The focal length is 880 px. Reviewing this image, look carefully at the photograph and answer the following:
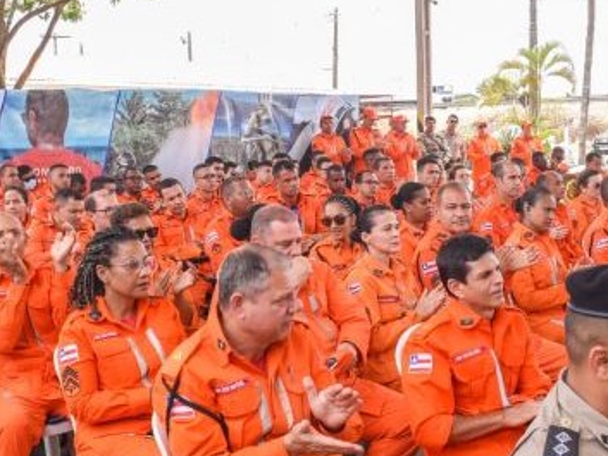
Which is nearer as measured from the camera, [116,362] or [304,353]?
[304,353]

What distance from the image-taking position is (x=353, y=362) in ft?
14.1

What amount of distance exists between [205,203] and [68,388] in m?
5.60

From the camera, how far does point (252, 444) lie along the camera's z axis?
9.11 feet

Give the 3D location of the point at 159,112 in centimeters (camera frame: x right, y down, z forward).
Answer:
(-192, -153, 1180)

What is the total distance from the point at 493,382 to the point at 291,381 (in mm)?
927

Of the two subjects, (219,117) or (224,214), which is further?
(219,117)

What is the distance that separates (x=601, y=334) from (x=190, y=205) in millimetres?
7246

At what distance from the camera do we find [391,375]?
15.7ft

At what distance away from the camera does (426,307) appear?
3.99 metres

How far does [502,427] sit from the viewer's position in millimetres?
3307

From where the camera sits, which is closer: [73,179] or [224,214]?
[224,214]

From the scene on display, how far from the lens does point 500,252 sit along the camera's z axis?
4.90 meters

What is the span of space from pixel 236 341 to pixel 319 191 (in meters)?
7.10

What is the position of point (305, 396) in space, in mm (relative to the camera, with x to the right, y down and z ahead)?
(6, 564, 2934)

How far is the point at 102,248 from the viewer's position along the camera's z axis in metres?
3.86

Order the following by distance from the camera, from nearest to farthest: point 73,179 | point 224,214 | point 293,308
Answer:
point 293,308
point 224,214
point 73,179

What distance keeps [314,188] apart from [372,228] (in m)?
4.96

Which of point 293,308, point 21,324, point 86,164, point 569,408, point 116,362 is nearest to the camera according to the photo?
point 569,408

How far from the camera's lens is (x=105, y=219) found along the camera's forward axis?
6.13m

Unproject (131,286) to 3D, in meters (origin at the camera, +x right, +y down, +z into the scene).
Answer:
(-0.73, 0.25, 3.78)

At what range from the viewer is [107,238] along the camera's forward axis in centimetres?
385

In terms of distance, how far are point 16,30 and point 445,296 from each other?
1228 centimetres
